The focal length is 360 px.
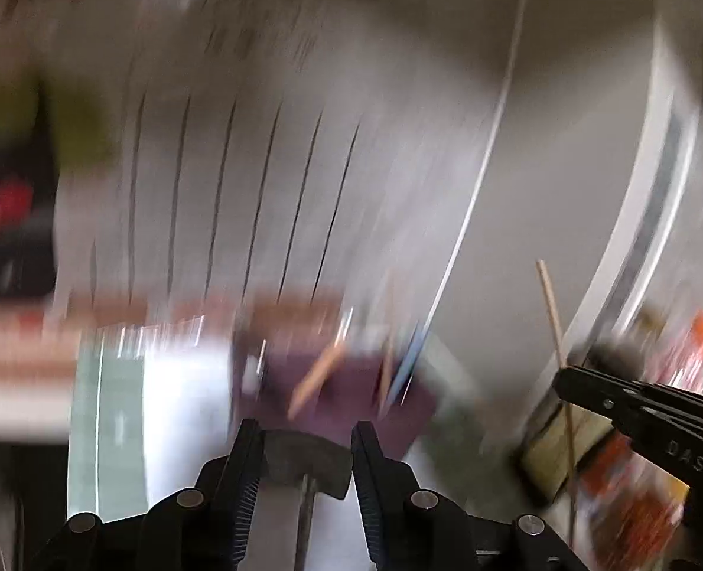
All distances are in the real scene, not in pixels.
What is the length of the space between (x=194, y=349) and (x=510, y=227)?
0.38 m

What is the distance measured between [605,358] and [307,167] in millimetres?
347

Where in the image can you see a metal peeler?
[303,466]

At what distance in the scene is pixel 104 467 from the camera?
23.7cm

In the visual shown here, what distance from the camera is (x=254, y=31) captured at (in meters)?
0.25

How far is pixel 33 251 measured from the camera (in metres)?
0.25

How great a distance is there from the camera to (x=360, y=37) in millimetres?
292

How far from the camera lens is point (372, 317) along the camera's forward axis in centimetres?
47.3

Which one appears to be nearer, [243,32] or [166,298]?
[243,32]

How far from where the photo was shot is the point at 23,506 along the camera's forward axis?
0.17 m

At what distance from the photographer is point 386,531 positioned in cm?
6.7

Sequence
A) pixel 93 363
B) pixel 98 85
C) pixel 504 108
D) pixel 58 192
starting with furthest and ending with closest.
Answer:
1. pixel 504 108
2. pixel 93 363
3. pixel 58 192
4. pixel 98 85

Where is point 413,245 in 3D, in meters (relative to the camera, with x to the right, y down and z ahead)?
(0.077, -0.049, 0.443)

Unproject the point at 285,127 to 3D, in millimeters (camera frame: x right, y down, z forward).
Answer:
(-56, -148, 311)

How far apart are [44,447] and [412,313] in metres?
0.48

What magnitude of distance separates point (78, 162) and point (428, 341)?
47.7 cm

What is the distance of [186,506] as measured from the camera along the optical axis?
63 millimetres

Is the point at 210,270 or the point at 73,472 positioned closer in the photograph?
the point at 73,472
